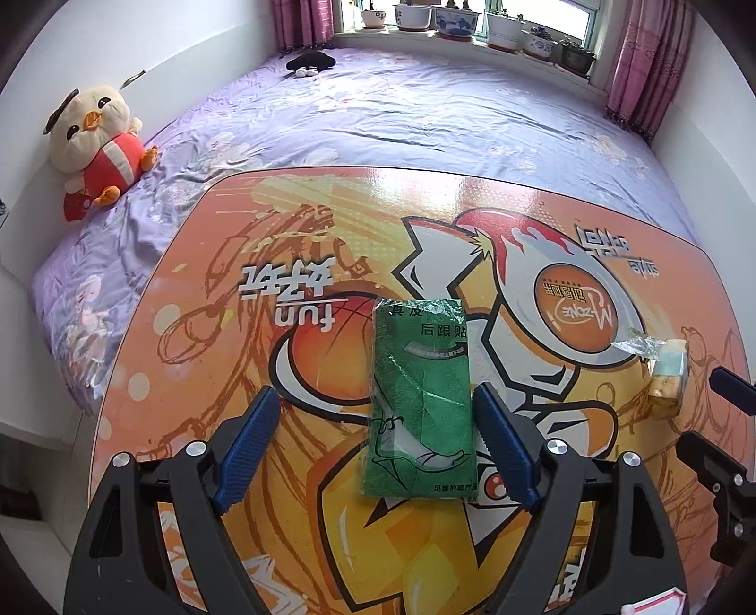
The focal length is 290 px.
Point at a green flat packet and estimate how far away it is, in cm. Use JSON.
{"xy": [421, 402], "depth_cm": 11.1}
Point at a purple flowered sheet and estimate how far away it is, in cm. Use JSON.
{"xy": [425, 118], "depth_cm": 72.7}
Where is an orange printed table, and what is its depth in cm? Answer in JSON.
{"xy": [189, 378], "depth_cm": 12.6}
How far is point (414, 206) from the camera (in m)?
0.182
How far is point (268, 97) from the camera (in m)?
0.871
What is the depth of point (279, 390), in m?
0.124
